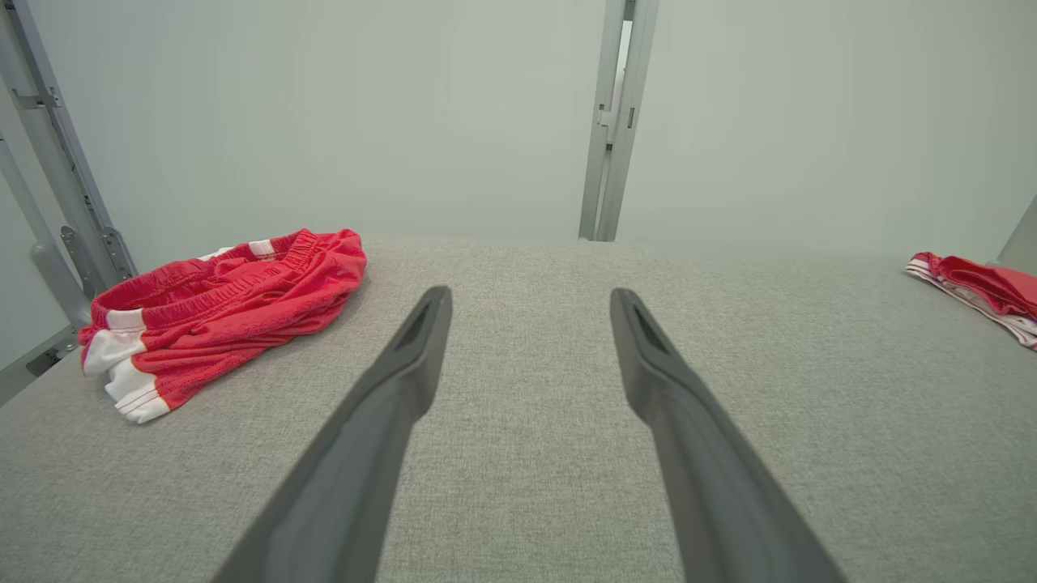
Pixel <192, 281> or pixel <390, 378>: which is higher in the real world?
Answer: pixel <390, 378>
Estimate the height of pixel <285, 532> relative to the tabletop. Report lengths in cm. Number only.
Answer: 15.7
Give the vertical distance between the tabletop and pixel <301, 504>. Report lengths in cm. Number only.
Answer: 15.7
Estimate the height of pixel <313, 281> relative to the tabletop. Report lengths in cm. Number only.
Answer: 3.6
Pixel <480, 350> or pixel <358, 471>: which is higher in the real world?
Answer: pixel <358, 471>
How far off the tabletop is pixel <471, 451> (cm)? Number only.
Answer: 0.0
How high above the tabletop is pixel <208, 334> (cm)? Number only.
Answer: 2.8
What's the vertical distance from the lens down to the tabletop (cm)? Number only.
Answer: 21.2
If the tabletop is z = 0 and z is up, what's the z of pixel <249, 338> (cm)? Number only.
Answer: 1.8
